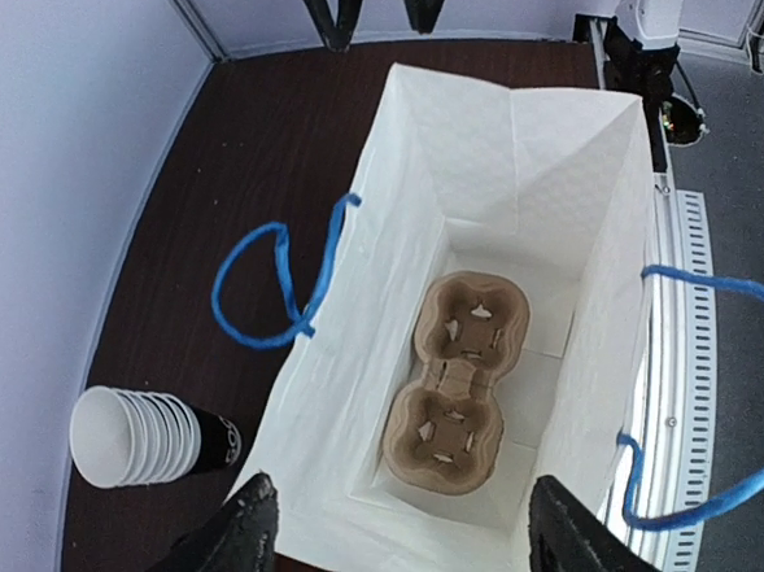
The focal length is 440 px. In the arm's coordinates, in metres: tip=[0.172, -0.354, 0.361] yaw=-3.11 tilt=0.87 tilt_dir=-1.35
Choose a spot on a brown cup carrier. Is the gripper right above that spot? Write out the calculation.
Brown cup carrier: pixel (459, 384)
Going straight down, the gripper lands at: (474, 468)
Offset right in the picture ≈ -0.011 m
Offset up in the picture ≈ 0.079 m
Picture right, in the arm's axes = (cos(yaw), sin(yaw)) = (cos(-3.11), sin(-3.11)) = (-1.000, -0.032)
Picture up, in the arm's axes = (-sin(yaw), cos(yaw)) = (0.032, -1.000)
Move = offset right × picture right + offset up × picture up = -0.011 × (-1.000, -0.032) + 0.079 × (0.032, -1.000) = (0.014, -0.079) m
New position = tip + move = (0.172, -0.354) + (0.014, -0.079) = (0.186, -0.433) m
Distance to move = √(0.014² + (-0.079)²) = 0.080 m
Lined up (within 0.02 m)? 0.080 ≥ 0.02, so no
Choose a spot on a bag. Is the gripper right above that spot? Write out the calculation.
Bag: pixel (492, 170)
Going straight down, the gripper lands at: (474, 468)
Offset right in the picture ≈ 0.032 m
Offset up in the picture ≈ 0.212 m
Picture right, in the arm's axes = (cos(yaw), sin(yaw)) = (cos(-3.11), sin(-3.11)) = (-1.000, -0.032)
Picture up, in the arm's axes = (-sin(yaw), cos(yaw)) = (0.032, -1.000)
Move = offset right × picture right + offset up × picture up = 0.032 × (-1.000, -0.032) + 0.212 × (0.032, -1.000) = (-0.025, -0.213) m
New position = tip + move = (0.172, -0.354) + (-0.025, -0.213) = (0.147, -0.567) m
Distance to move = √((-0.025)² + (-0.213)²) = 0.214 m
Lined up (within 0.02 m)? 0.214 ≥ 0.02, so no
